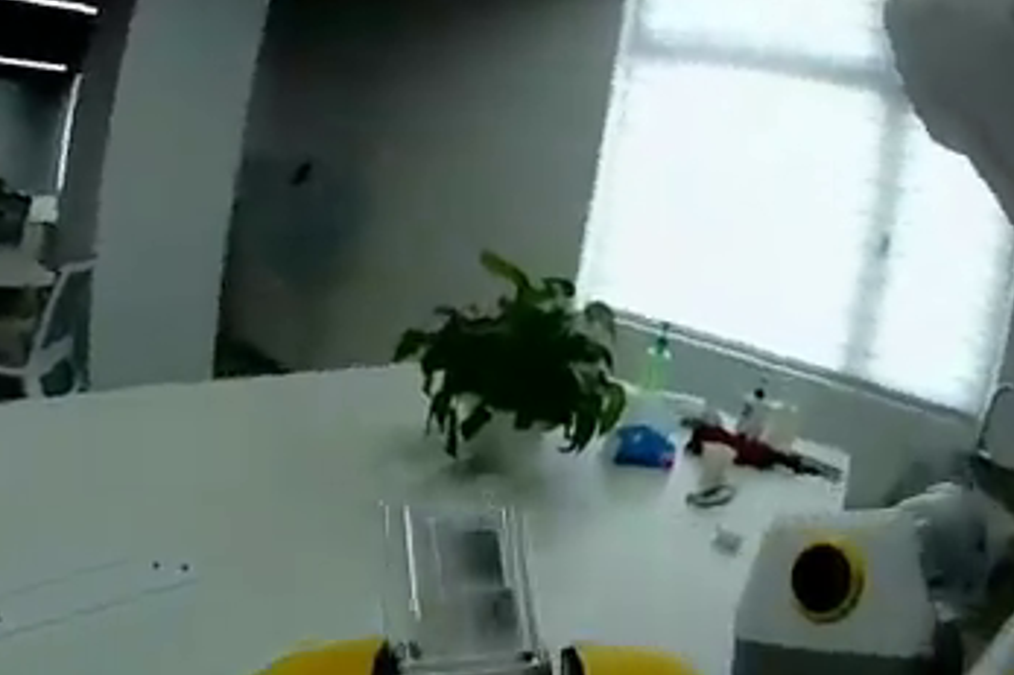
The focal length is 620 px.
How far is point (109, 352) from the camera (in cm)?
263.1
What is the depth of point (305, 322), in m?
3.515
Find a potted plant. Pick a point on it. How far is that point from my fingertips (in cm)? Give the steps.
Where the fingertips would meet: pixel (458, 604), depth ≈ 12.4 cm
Potted plant: pixel (521, 363), depth ≈ 98.7 cm
Forward = object depth - fingertip depth = 98.7 - 12.4 = 86.3 cm
Right of the fingertips ≈ 8.5 cm
Down from the fingertips ≈ -5.3 cm
Distance = √(forward² + right² + down²) = √(86.3² + 8.5² + (-5.3)²) = 86.9 cm
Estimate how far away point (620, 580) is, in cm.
77.3
